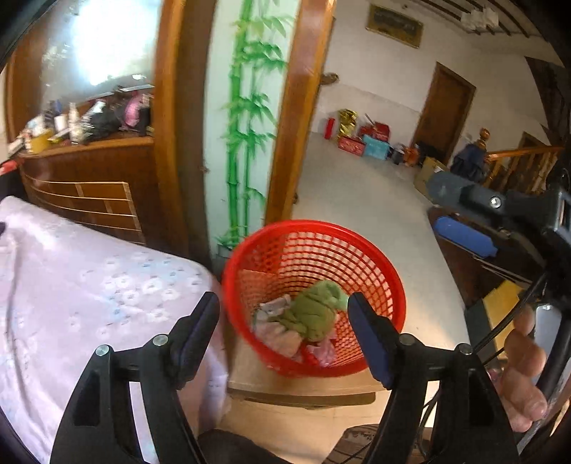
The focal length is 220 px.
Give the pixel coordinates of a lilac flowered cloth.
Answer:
(89, 286)

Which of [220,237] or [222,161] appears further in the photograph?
[220,237]

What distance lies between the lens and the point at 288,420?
654 millimetres

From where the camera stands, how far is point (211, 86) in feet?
1.293

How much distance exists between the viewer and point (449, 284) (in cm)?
140.7

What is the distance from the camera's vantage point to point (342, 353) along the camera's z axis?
0.276 metres

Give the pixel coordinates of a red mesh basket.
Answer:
(392, 275)

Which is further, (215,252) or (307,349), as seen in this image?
(215,252)

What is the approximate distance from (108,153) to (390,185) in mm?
2813

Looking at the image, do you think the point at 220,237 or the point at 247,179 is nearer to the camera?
the point at 247,179

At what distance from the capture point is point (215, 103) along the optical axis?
0.425m

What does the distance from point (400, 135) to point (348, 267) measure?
13.145ft

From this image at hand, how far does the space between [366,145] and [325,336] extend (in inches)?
136.89

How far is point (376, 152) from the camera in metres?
3.160

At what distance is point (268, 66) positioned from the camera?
0.358 metres

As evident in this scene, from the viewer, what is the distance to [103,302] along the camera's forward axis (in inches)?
7.53

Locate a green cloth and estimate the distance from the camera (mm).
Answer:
(314, 314), 298 mm

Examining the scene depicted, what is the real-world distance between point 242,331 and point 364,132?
3.785 meters

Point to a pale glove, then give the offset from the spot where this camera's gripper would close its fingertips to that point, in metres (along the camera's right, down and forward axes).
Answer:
[274,332], offset (-0.013, 0.094, 0.149)

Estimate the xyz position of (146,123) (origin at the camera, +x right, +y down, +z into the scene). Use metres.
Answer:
(-0.281, -0.233, 0.339)

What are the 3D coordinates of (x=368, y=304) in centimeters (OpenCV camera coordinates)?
(4.1, 3.3, 9.9)
